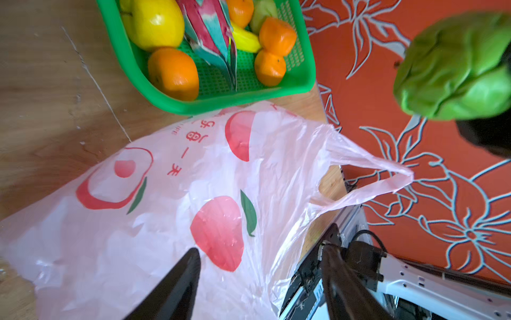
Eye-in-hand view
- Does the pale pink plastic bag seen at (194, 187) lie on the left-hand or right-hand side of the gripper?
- It's left for the pale pink plastic bag seen at (194, 187).
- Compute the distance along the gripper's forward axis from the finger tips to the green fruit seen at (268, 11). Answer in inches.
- 15.9 inches ahead.
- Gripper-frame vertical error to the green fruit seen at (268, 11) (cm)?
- The up/down offset of the green fruit seen at (268, 11) from the tool axis, in the gripper frame, is 17.0 centimeters up.
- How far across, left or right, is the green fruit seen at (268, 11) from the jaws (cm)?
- Best guess: 2.2 centimeters to the right.
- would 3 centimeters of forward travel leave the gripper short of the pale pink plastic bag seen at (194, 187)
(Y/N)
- Y
